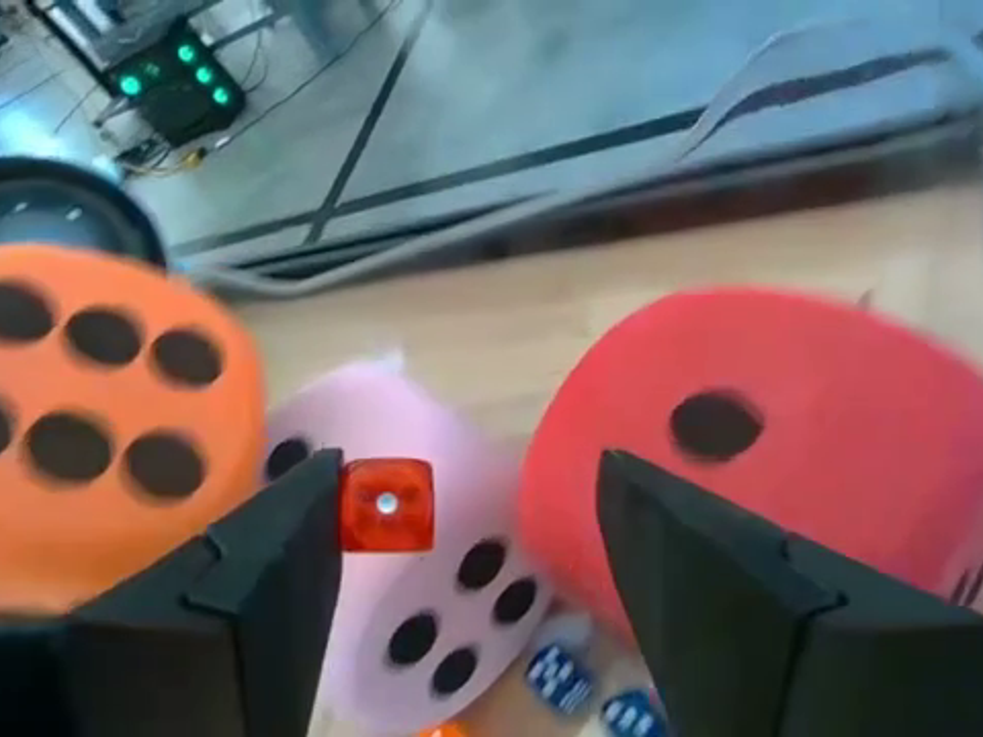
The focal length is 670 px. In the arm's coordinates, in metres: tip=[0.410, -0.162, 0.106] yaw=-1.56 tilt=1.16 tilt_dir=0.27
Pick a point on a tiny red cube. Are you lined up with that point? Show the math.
Tiny red cube: at (386, 508)
Where the gripper would land if lowered vertically: (576, 578)
Gap right in the image ≈ -0.011 m
Gap up in the image ≈ -0.008 m (measured parallel to the ground, though from here the point appears above the landing spot)
Image right, in the arm's axes = (cos(yaw), sin(yaw)) = (cos(-1.56), sin(-1.56)) = (0.011, -1.000)
Image up, in the arm's axes = (-sin(yaw), cos(yaw)) = (1.000, 0.011)
Move = gap right · image right + gap up · image up = -0.011 · (0.011, -1.000) + (-0.008) · (1.000, 0.011) = (-0.008, 0.011) m
Target = tip + move = (0.410, -0.162) + (-0.008, 0.011) = (0.402, -0.151) m
Length of the move = √((-0.008)² + 0.011²) = 0.014 m
Lined up (within 0.02 m)? 0.014 < 0.02, so yes
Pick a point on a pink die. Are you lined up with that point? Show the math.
Pink die: at (420, 594)
Where the gripper would land if lowered vertically: (576, 578)
Gap right in the image ≈ -0.043 m
Gap up in the image ≈ 0.009 m (measured parallel to the ground, though from here the point appears below the landing spot)
Image right, in the arm's axes = (cos(yaw), sin(yaw)) = (cos(-1.56), sin(-1.56)) = (0.011, -1.000)
Image up, in the arm's axes = (-sin(yaw), cos(yaw)) = (1.000, 0.011)
Move = gap right · image right + gap up · image up = -0.043 · (0.011, -1.000) + 0.009 · (1.000, 0.011) = (0.009, 0.043) m
Target = tip + move = (0.410, -0.162) + (0.009, 0.043) = (0.419, -0.119) m
Length of the move = √(0.009² + 0.043²) = 0.044 m
Lined up (within 0.02 m)? 0.044 ≥ 0.02, so no
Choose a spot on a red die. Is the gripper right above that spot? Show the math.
Red die: at (766, 443)
Where the gripper would land if lowered vertically: (576, 578)
Gap right in the image ≈ 0.043 m
Gap up in the image ≈ 0.014 m
Image right, in the arm's axes = (cos(yaw), sin(yaw)) = (cos(-1.56), sin(-1.56)) = (0.011, -1.000)
Image up, in the arm's axes = (-sin(yaw), cos(yaw)) = (1.000, 0.011)
Move = gap right · image right + gap up · image up = 0.043 · (0.011, -1.000) + 0.014 · (1.000, 0.011) = (0.014, -0.043) m
Target = tip + move = (0.410, -0.162) + (0.014, -0.043) = (0.424, -0.205) m
Length of the move = √(0.014² + (-0.043)²) = 0.045 m
Lined up (within 0.02 m)? 0.045 ≥ 0.02, so no
